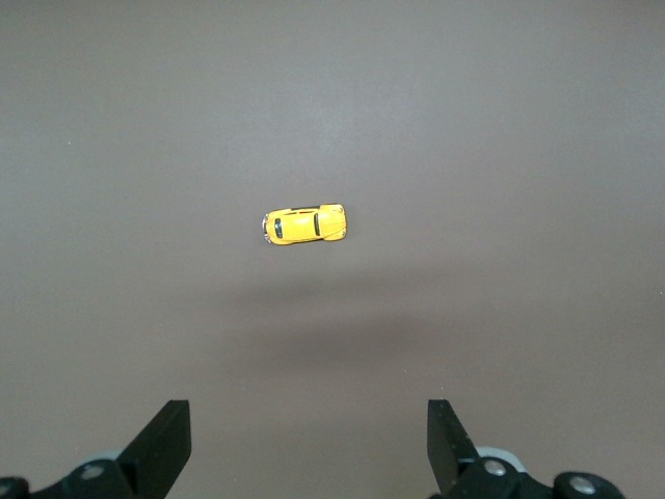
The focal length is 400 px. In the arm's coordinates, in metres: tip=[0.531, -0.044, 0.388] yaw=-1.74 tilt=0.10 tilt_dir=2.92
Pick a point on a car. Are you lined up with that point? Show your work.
Car: pixel (322, 222)
Going straight down, the gripper lands at: (329, 245)
Gap right in the picture ≈ -0.008 m
Gap up in the picture ≈ 0.033 m
Picture right, in the arm's axes = (cos(yaw), sin(yaw)) = (cos(-1.74), sin(-1.74)) = (-0.168, -0.986)
Picture up, in the arm's axes = (-sin(yaw), cos(yaw)) = (0.986, -0.168)
Move = gap right × picture right + gap up × picture up = -0.008 × (-0.168, -0.986) + 0.033 × (0.986, -0.168) = (0.034, 0.002) m
Target = tip + move = (0.531, -0.044) + (0.034, 0.002) = (0.565, -0.042) m
Length of the move = √(0.034² + 0.002²) = 0.034 m
Lined up (within 0.02 m)? 0.034 ≥ 0.02, so no
